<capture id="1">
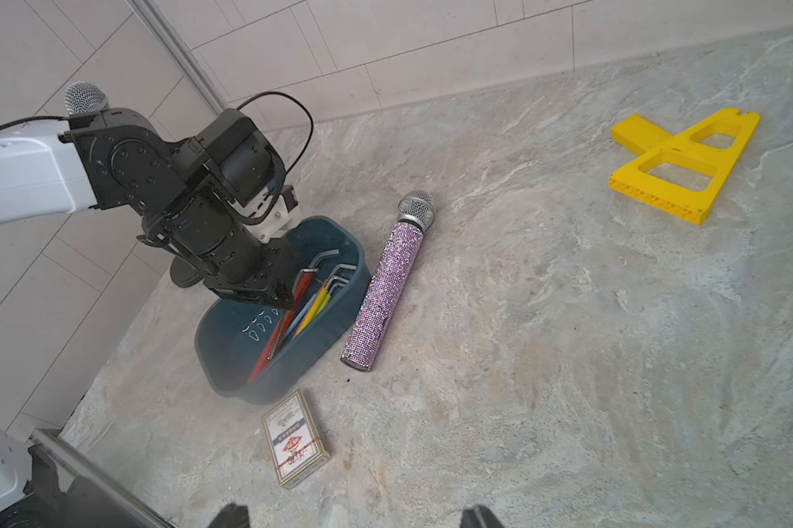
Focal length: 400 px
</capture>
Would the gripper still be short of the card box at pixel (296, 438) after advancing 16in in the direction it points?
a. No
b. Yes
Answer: a. No
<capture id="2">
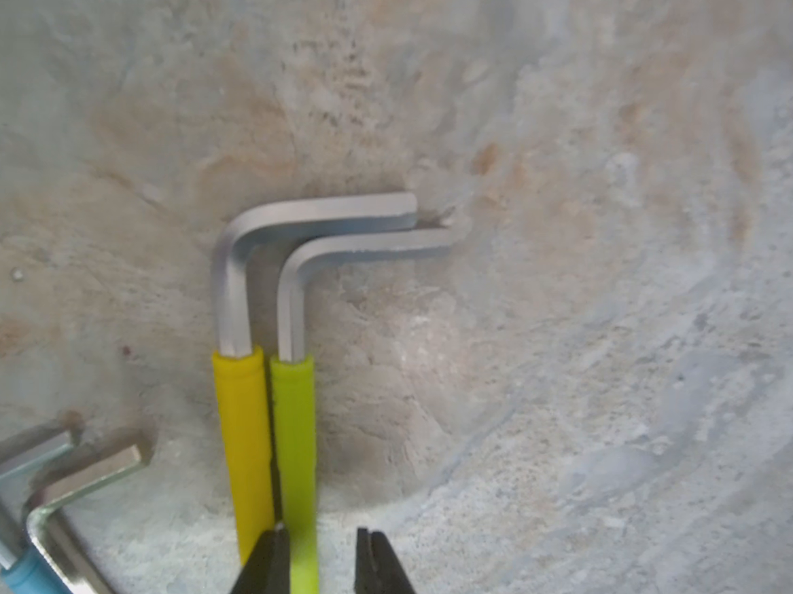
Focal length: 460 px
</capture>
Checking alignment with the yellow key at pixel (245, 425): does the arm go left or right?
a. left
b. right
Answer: a. left
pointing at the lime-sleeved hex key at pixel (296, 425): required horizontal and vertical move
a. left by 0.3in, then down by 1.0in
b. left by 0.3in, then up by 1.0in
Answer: b. left by 0.3in, then up by 1.0in
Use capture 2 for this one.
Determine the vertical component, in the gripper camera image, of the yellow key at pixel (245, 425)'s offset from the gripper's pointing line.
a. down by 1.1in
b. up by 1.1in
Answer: b. up by 1.1in
